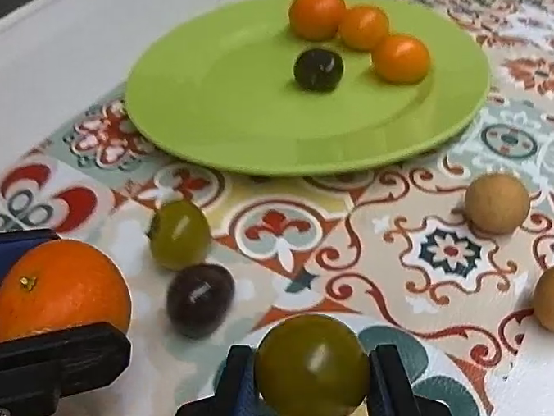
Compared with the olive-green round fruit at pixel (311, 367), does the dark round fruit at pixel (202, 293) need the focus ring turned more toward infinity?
yes
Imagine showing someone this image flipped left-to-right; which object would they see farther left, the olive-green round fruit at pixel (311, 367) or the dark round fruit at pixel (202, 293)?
the olive-green round fruit
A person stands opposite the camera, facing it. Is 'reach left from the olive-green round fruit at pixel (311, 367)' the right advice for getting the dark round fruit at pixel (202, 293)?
no
